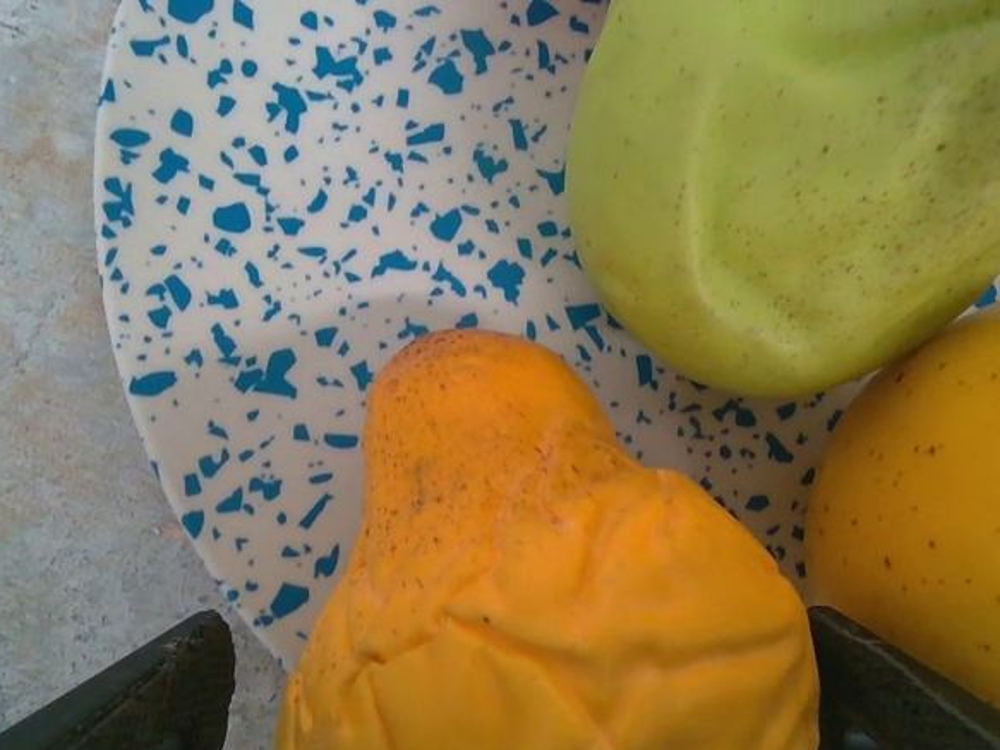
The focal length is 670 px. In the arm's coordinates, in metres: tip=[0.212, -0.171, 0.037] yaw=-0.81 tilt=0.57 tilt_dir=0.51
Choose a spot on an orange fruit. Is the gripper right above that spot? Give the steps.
Orange fruit: at (542, 635)
Where the gripper would land: (513, 646)
Gap right in the picture ~ -0.001 m
Gap up in the picture ~ 0.009 m
Picture right, in the arm's axes = (cos(yaw), sin(yaw)) = (cos(-0.81), sin(-0.81)) = (0.689, -0.724)
Picture up, in the arm's axes = (-sin(yaw), cos(yaw)) = (0.724, 0.689)
Move = gap right * picture right + gap up * picture up = -0.001 * (0.689, -0.724) + 0.009 * (0.724, 0.689) = (0.006, 0.007) m
Goal = tip + move = (0.212, -0.171) + (0.006, 0.007) = (0.218, -0.164) m
Distance to move = sqrt(0.006**2 + 0.007**2) = 0.009 m
Lined up (within 0.02 m)? 0.009 < 0.02, so yes
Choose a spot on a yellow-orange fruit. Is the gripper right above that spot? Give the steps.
Yellow-orange fruit: at (944, 515)
Where the gripper would land: (513, 646)
Gap right in the picture ~ 0.048 m
Gap up in the picture ~ 0.019 m
Picture right, in the arm's axes = (cos(yaw), sin(yaw)) = (cos(-0.81), sin(-0.81)) = (0.689, -0.724)
Picture up, in the arm's axes = (-sin(yaw), cos(yaw)) = (0.724, 0.689)
Move = gap right * picture right + gap up * picture up = 0.048 * (0.689, -0.724) + 0.019 * (0.724, 0.689) = (0.047, -0.022) m
Goal = tip + move = (0.212, -0.171) + (0.047, -0.022) = (0.259, -0.193) m
Distance to move = sqrt(0.047**2 + (-0.022)**2) = 0.052 m
Lined up (within 0.02 m)? 0.052 >= 0.02, so no
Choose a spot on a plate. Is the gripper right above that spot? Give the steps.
Plate: at (301, 222)
Where the gripper would land: (513, 646)
Gap right in the picture ~ -0.034 m
Gap up in the picture ~ 0.071 m
Picture right, in the arm's axes = (cos(yaw), sin(yaw)) = (cos(-0.81), sin(-0.81)) = (0.689, -0.724)
Picture up, in the arm's axes = (-sin(yaw), cos(yaw)) = (0.724, 0.689)
Move = gap right * picture right + gap up * picture up = -0.034 * (0.689, -0.724) + 0.071 * (0.724, 0.689) = (0.028, 0.074) m
Goal = tip + move = (0.212, -0.171) + (0.028, 0.074) = (0.240, -0.097) m
Distance to move = sqrt(0.028**2 + 0.074**2) = 0.079 m
Lined up (within 0.02 m)? 0.079 >= 0.02, so no
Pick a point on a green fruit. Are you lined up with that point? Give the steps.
Green fruit: at (796, 191)
Where the gripper would land: (513, 646)
Gap right in the picture ~ 0.030 m
Gap up in the picture ~ 0.057 m
Picture right, in the arm's axes = (cos(yaw), sin(yaw)) = (cos(-0.81), sin(-0.81)) = (0.689, -0.724)
Picture up, in the arm's axes = (-sin(yaw), cos(yaw)) = (0.724, 0.689)
Move = gap right * picture right + gap up * picture up = 0.030 * (0.689, -0.724) + 0.057 * (0.724, 0.689) = (0.062, 0.018) m
Goal = tip + move = (0.212, -0.171) + (0.062, 0.018) = (0.274, -0.153) m
Distance to move = sqrt(0.062**2 + 0.018**2) = 0.065 m
Lined up (within 0.02 m)? 0.065 >= 0.02, so no
